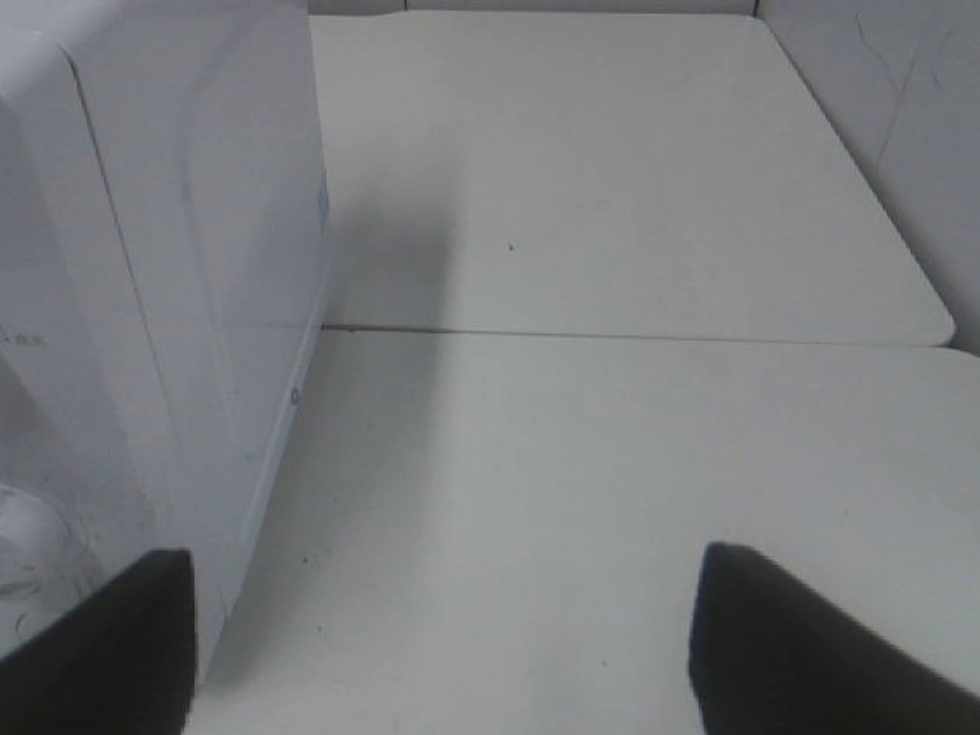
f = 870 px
[request] Estimate depth: the microwave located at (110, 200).
[reply] 9.4 in
[request] Looking at the image, is the microwave situated on the gripper's left or right?
[reply] left
[request] Vertical offset of the microwave w.r.t. gripper axis, end-effector frame.
[reply] up by 1.3 in
